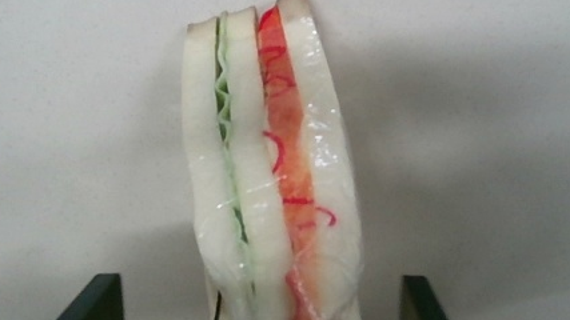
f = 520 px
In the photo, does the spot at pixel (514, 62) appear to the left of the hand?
No.

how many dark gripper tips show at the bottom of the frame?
Two, one on each side.

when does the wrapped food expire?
Can't tell, there's no expiry date visible in the photo.

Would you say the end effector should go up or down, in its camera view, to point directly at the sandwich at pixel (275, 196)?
Up.

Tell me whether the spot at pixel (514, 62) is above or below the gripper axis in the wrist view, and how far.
Up 2.7 inches.

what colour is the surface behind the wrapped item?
It's a pale grey, close to off-white.

